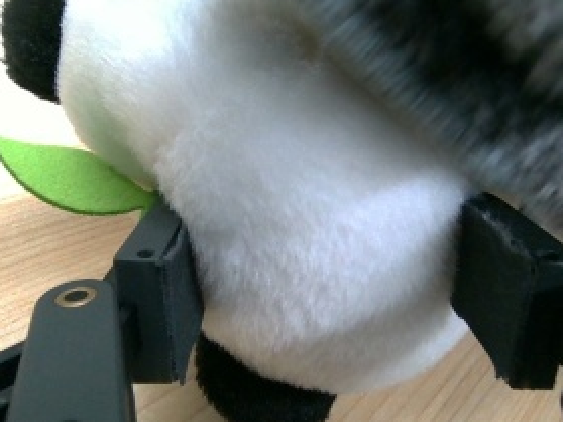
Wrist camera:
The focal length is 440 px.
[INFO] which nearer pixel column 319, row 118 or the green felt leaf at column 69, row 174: Pixel column 319, row 118
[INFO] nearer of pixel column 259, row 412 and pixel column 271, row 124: Pixel column 271, row 124
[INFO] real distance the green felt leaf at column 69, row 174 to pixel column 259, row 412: 3 inches
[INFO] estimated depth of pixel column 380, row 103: 3 inches
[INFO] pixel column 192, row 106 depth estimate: 3 inches
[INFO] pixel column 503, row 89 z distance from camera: 3 inches
